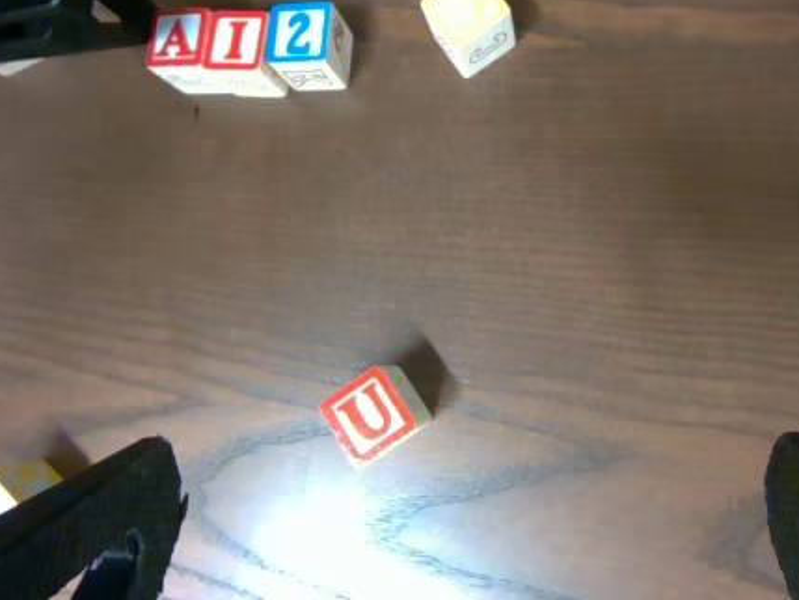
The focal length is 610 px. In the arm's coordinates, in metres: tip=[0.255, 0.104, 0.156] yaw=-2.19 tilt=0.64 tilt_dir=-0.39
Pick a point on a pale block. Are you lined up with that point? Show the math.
Pale block: pixel (310, 43)
Spot straight below the gripper: (533, 419)
Offset right in the image: about -0.093 m
Offset up in the image: about 0.163 m
Image right, in the arm's axes = (cos(yaw), sin(yaw)) = (cos(-2.19), sin(-2.19)) = (-0.580, -0.814)
Image up, in the arm's axes = (-sin(yaw), cos(yaw)) = (0.814, -0.580)
Move = offset right * image right + offset up * image up = -0.093 * (-0.580, -0.814) + 0.163 * (0.814, -0.580) = (0.187, -0.019) m
Target = tip + move = (0.255, 0.104) + (0.187, -0.019) = (0.442, 0.085) m
Length of the move = sqrt(0.187^2 + (-0.019)^2) = 0.188 m
Lined up (within 0.02 m)? 0.188 >= 0.02, so no
